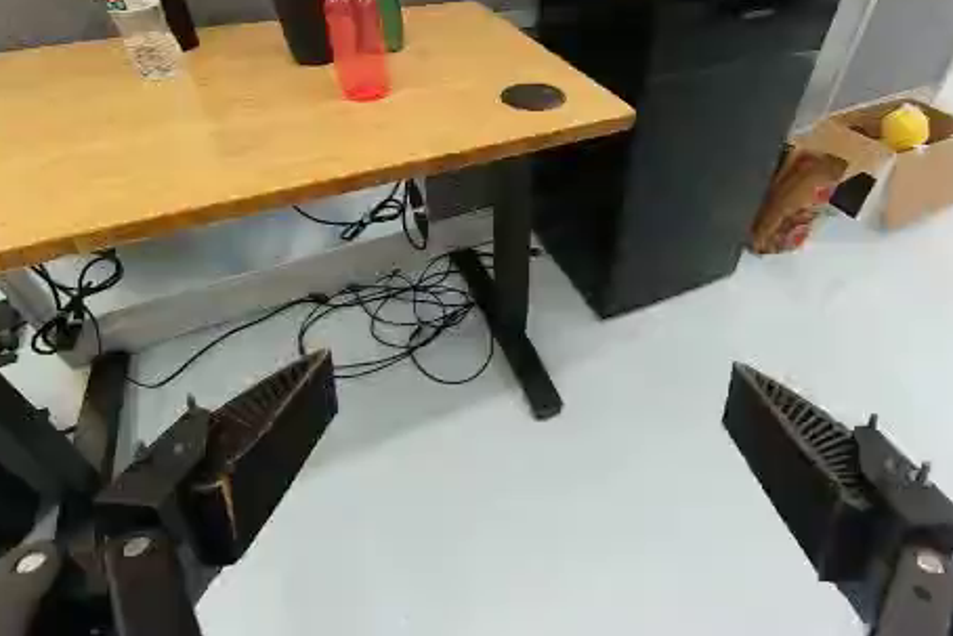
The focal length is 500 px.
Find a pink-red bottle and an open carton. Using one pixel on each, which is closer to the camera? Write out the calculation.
Pink-red bottle: at (357, 51), depth ≈ 66.5 cm
Open carton: at (930, 168), depth ≈ 164.9 cm
Compare the depths: 66.5 < 164.9
Answer: pink-red bottle
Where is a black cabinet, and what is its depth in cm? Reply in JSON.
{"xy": [681, 133], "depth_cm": 105.8}
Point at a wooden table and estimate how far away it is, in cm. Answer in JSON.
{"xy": [261, 160], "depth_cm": 58.2}
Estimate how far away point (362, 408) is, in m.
1.130
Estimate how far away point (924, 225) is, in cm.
175.1
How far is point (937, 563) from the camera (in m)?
0.104
